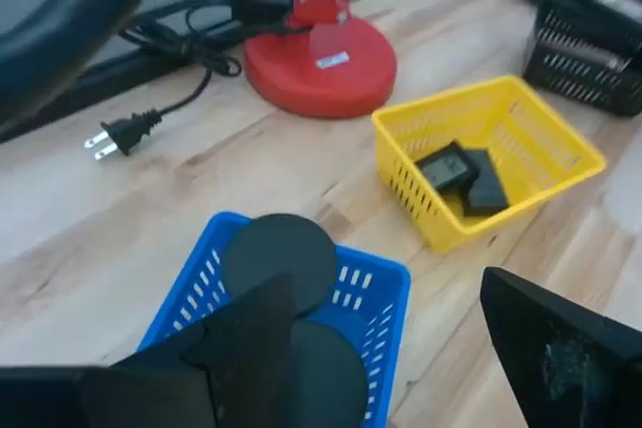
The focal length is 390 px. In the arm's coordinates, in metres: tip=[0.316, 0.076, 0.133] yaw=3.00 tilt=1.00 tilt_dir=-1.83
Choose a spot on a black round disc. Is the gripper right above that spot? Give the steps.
Black round disc: at (282, 244)
Where the gripper would land: (332, 397)
Error right in the image ≈ -0.035 m
Error up in the image ≈ 0.035 m
Image right, in the arm's axes = (cos(yaw), sin(yaw)) = (cos(3.00), sin(3.00)) = (-0.990, 0.141)
Image up, in the arm's axes = (-sin(yaw), cos(yaw)) = (-0.141, -0.990)
Move = error right × image right + error up × image up = -0.035 × (-0.990, 0.141) + 0.035 × (-0.141, -0.990) = (0.030, -0.040) m
New position = tip + move = (0.316, 0.076) + (0.030, -0.040) = (0.346, 0.036) m
Length of the move = √(0.030² + (-0.040)²) = 0.050 m
Lined up (within 0.02 m)? 0.050 ≥ 0.02, so no
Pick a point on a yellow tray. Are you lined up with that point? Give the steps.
Yellow tray: at (491, 114)
Where the gripper would land: (332, 397)
Error right in the image ≈ 0.132 m
Error up in the image ≈ 0.237 m
Image right, in the arm's axes = (cos(yaw), sin(yaw)) = (cos(3.00), sin(3.00)) = (-0.990, 0.141)
Image up, in the arm's axes = (-sin(yaw), cos(yaw)) = (-0.141, -0.990)
Move = error right × image right + error up × image up = 0.132 × (-0.990, 0.141) + 0.237 × (-0.141, -0.990) = (-0.164, -0.216) m
New position = tip + move = (0.316, 0.076) + (-0.164, -0.216) = (0.152, -0.140) m
Length of the move = √((-0.164)² + (-0.216)²) = 0.271 m
Lined up (within 0.02 m)? 0.271 ≥ 0.02, so no
